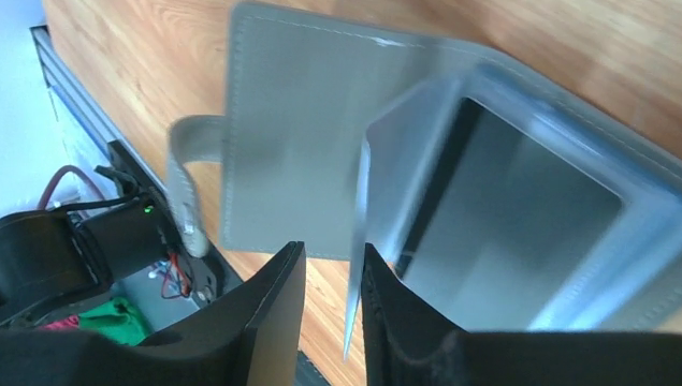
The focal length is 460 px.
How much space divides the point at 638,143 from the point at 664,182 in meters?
0.012

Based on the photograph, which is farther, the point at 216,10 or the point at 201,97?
the point at 201,97

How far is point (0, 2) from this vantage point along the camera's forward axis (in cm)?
50.3

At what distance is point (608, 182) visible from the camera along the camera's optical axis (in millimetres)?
118

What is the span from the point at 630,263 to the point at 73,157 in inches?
27.52

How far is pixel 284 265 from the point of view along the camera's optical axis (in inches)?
4.64

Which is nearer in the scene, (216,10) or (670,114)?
(670,114)

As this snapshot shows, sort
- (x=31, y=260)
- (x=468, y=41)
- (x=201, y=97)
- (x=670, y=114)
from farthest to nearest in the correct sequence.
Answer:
(x=31, y=260), (x=201, y=97), (x=468, y=41), (x=670, y=114)

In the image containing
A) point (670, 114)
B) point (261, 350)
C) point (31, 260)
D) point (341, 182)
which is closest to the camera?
point (261, 350)

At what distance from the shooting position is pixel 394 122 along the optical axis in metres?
0.148

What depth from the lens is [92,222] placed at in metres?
0.397

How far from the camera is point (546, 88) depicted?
130mm

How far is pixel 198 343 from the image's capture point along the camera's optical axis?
2.73 inches

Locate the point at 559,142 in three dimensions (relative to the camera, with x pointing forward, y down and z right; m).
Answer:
(0.123, -0.014, 0.059)

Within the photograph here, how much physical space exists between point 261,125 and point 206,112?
0.542ft

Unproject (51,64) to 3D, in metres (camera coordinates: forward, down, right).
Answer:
(0.559, -0.156, -0.351)

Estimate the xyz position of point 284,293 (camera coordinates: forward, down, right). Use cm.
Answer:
(10.3, 2.2, -1.3)

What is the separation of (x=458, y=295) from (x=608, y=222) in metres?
0.066

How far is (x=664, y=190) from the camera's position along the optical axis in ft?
0.365

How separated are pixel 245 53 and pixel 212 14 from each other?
13.5cm

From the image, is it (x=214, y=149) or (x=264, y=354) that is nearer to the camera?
(x=264, y=354)

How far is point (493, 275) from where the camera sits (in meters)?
0.157

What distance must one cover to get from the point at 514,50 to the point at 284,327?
101mm
